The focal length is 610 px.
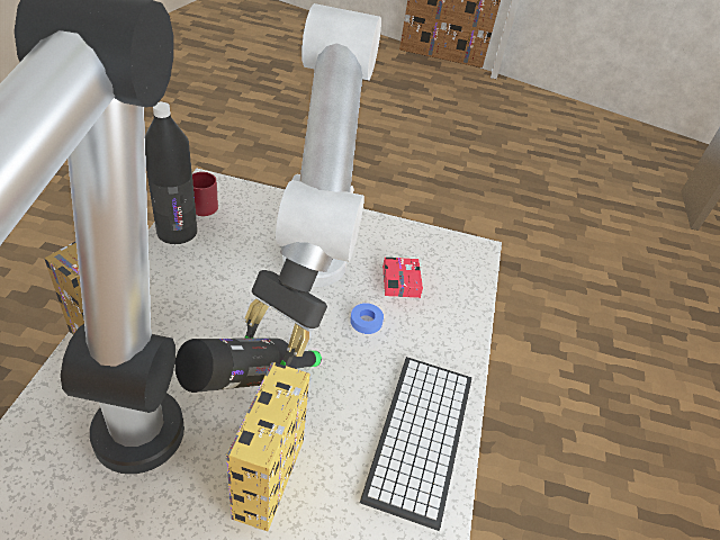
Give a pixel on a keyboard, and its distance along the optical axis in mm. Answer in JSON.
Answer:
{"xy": [419, 444], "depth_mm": 1031}

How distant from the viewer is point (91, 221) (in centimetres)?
70.6

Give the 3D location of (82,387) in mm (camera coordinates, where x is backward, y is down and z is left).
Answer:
(-826, 160, 376)

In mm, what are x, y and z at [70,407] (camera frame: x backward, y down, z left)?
(-1022, 231, 486)

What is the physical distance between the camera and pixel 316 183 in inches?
36.83

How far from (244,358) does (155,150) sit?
493mm

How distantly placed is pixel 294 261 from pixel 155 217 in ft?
1.639

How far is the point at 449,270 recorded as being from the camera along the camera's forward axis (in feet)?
4.482

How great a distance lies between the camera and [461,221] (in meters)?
2.841

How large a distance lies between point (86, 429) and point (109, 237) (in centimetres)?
43.7

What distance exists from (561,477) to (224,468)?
1.359 meters

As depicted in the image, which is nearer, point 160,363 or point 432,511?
point 160,363

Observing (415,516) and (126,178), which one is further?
(415,516)

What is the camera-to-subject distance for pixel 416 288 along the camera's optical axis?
4.178 feet

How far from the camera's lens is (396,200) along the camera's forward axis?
2894mm

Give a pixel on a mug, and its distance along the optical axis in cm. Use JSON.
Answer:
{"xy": [205, 196], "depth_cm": 136.3}

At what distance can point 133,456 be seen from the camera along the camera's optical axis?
3.076 ft

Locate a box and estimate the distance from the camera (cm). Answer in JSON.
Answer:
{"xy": [402, 277], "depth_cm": 128.9}

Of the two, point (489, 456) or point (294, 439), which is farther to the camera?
point (489, 456)

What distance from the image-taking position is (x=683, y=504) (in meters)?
1.943

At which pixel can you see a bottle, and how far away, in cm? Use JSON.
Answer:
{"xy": [170, 178], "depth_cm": 120.4}
